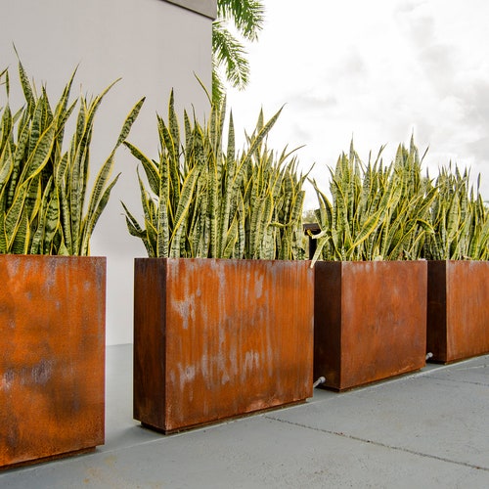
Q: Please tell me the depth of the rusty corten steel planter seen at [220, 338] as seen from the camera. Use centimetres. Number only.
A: 434
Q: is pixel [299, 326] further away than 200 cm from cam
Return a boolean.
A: true
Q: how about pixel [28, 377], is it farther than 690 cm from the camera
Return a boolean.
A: false
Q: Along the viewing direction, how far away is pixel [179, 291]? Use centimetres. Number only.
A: 417
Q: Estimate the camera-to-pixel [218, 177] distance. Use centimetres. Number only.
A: 443
